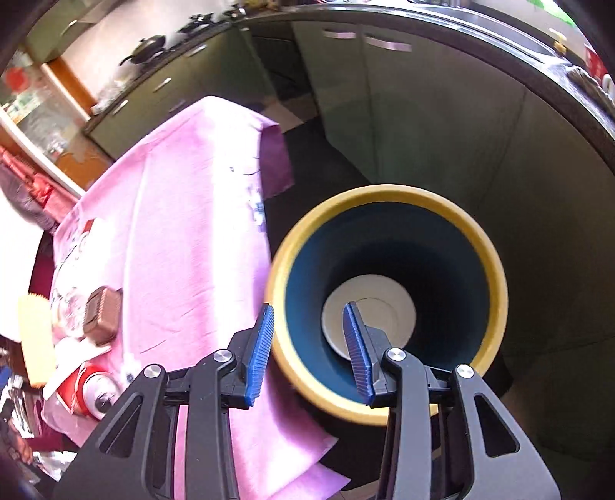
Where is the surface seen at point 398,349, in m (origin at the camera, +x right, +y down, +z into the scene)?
(0.035, 0.036, 0.079)

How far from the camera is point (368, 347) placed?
0.085 metres

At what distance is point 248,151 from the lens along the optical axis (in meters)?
0.324

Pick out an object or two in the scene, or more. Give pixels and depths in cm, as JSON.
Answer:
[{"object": "white disc", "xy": [381, 300], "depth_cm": 33.0}, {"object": "yellow-rimmed bin", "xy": [384, 192], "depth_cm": 23.4}]

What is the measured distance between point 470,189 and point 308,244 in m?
0.409

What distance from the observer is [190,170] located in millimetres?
268

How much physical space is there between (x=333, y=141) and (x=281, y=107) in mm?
679

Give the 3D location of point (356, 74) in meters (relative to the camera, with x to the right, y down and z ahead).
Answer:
(0.142, -0.497, 0.505)

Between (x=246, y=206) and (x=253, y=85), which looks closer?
(x=246, y=206)

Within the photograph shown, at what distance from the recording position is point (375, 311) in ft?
1.078

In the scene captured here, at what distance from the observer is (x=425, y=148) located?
0.477m

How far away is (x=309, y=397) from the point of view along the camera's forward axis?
0.168m

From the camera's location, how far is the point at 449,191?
0.487 meters

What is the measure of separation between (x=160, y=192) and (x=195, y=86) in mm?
1517

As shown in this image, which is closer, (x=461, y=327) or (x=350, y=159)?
(x=461, y=327)

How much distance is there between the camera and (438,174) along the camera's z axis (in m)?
0.489

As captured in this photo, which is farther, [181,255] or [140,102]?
[140,102]

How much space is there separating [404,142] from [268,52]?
965 mm
